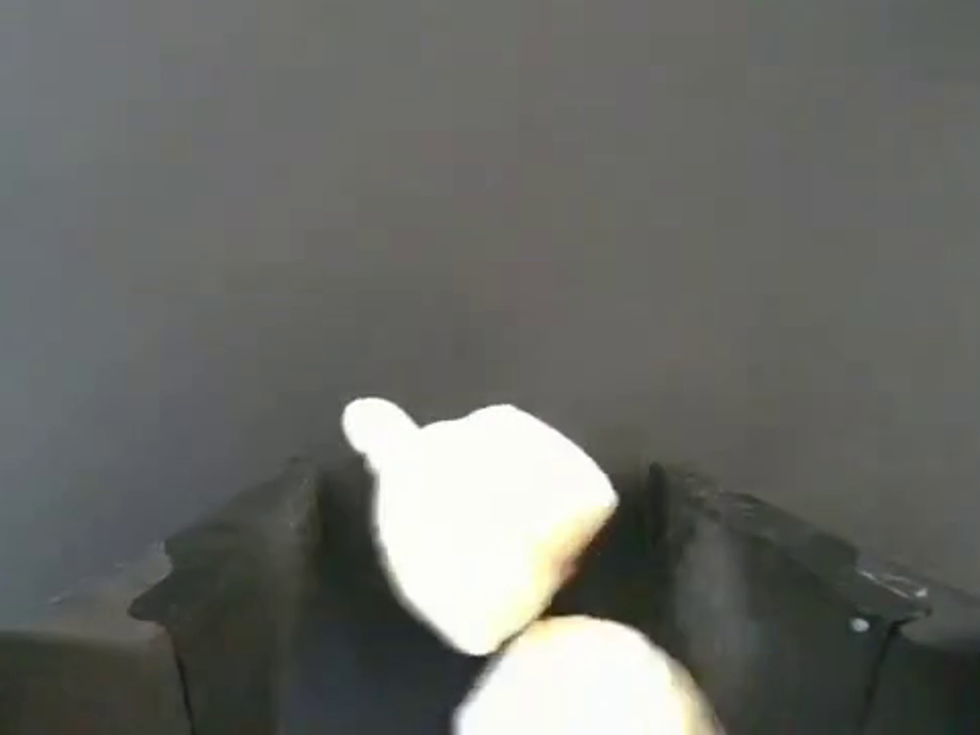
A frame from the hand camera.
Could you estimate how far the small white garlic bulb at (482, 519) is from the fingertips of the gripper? 16 millimeters
